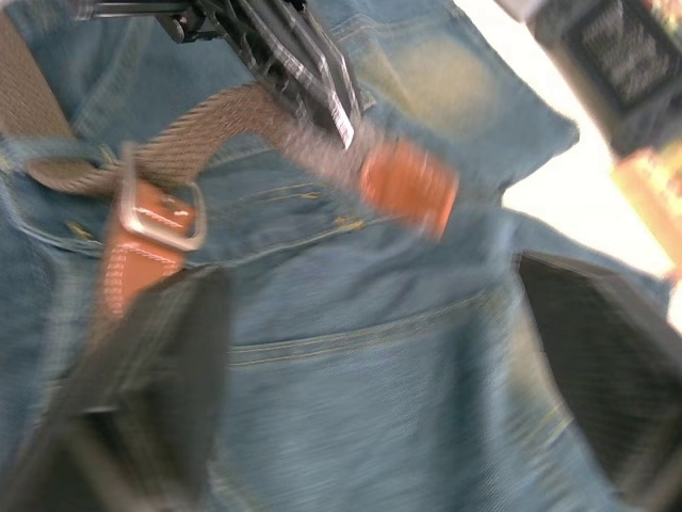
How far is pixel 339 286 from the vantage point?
0.843 feet

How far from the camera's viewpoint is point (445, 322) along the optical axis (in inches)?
10.40

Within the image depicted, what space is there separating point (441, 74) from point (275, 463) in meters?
0.38

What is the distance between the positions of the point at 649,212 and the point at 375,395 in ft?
1.26

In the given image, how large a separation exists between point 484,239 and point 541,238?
2.35 inches

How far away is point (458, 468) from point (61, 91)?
32.4 cm

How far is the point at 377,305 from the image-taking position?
26.2cm

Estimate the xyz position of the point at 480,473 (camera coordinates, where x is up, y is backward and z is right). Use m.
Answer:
(-0.119, -0.224, 0.074)

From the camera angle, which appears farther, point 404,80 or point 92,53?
point 404,80

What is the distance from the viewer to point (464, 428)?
236mm

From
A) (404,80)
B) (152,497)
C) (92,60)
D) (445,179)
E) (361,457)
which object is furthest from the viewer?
(404,80)

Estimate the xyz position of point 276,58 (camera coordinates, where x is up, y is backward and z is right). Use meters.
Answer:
(0.065, -0.142, -0.022)

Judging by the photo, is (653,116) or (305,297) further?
(653,116)

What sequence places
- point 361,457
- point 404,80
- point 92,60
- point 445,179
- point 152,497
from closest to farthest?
point 152,497 → point 445,179 → point 361,457 → point 92,60 → point 404,80

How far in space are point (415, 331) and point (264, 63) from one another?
0.581 feet

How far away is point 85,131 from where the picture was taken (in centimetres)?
25.4

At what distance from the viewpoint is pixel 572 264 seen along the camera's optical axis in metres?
0.09

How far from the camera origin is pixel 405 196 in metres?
0.17

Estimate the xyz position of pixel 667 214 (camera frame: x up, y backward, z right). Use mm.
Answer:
(36, -430, 335)

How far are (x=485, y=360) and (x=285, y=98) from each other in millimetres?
191

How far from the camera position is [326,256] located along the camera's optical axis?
0.26 meters

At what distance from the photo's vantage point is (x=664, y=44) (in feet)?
1.51

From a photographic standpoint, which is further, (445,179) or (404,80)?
(404,80)
